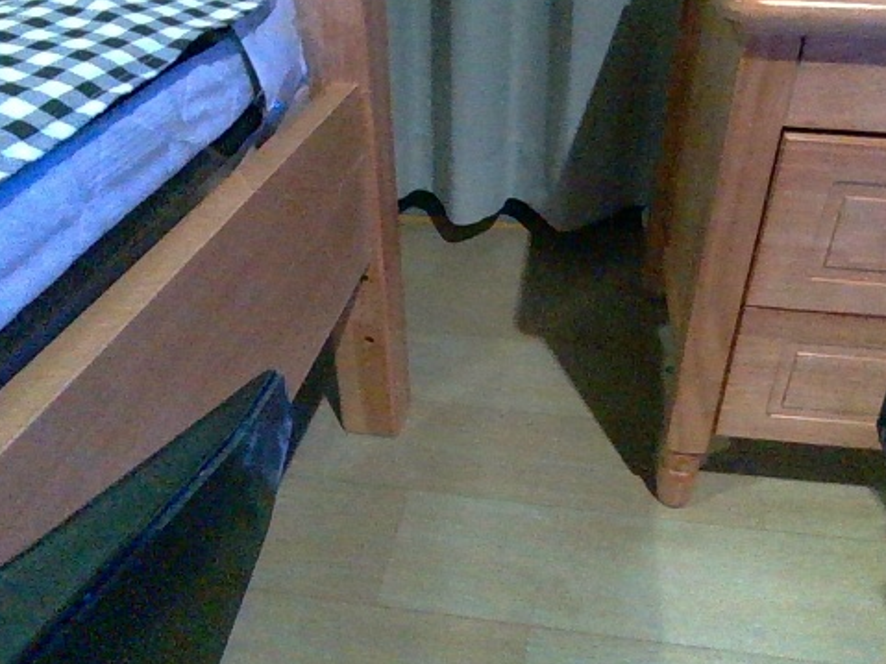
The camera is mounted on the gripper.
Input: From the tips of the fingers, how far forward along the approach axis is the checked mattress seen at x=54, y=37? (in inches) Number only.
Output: 10.3
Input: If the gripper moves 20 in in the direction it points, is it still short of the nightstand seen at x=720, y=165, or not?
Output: no
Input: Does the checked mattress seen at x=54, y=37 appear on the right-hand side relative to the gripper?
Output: no
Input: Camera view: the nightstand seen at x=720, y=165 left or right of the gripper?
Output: right
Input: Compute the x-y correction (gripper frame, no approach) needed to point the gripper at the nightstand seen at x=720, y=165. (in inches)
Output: 5.1 right, then 5.1 down
